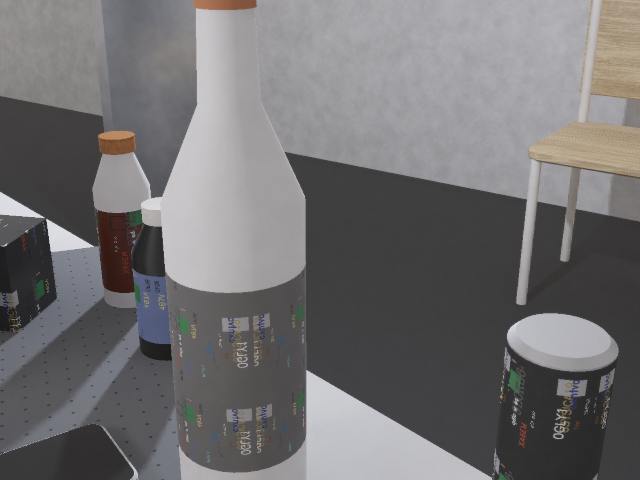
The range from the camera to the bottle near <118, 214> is 0.68 m.
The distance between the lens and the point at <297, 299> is 0.42 m.
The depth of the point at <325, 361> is 2.00 m.
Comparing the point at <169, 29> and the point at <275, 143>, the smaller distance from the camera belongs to the point at <275, 143>.
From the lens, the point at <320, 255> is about 2.63 m away.
